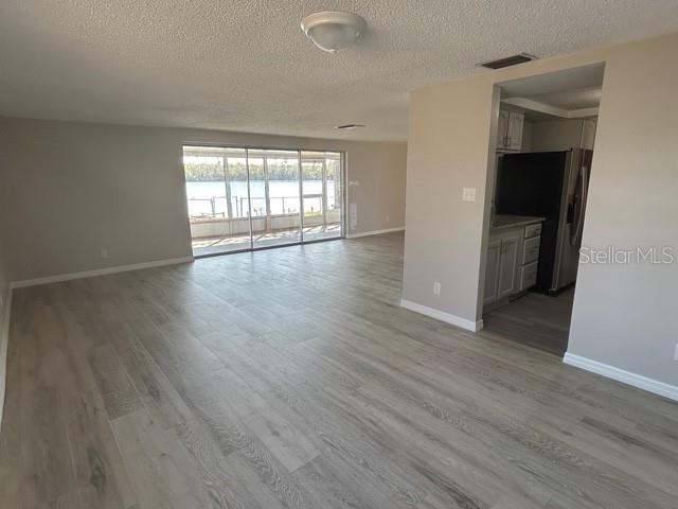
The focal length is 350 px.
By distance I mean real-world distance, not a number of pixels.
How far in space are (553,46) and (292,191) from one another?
607cm

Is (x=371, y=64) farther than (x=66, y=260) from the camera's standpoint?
No

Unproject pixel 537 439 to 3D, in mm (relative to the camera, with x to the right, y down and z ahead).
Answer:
(1116, 1039, 1994)

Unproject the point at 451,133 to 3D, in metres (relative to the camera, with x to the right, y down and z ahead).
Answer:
(1.03, -1.11, 3.25)

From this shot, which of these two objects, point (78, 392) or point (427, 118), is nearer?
point (78, 392)

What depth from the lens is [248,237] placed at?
7.86 metres

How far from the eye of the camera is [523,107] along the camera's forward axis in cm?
373

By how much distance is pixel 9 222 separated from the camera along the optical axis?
4.72 meters

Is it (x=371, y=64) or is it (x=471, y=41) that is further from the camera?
(x=371, y=64)

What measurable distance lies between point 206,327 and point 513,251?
3.41m

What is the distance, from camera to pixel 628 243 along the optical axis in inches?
95.6

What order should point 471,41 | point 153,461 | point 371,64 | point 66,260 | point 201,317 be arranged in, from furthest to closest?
point 66,260
point 201,317
point 371,64
point 471,41
point 153,461

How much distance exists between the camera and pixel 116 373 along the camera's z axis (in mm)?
2684

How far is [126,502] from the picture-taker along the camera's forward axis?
1625mm

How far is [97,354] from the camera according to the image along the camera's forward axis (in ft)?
9.78

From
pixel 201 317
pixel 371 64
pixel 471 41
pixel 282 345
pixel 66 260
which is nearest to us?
pixel 471 41

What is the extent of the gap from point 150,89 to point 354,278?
338 cm

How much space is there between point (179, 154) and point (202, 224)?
179 centimetres

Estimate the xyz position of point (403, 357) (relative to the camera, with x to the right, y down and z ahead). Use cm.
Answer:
(53, 85, 291)

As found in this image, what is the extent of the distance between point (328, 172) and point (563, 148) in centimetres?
488

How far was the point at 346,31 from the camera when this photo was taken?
188cm

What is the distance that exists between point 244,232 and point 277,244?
0.87 metres

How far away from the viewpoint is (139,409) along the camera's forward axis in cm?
227
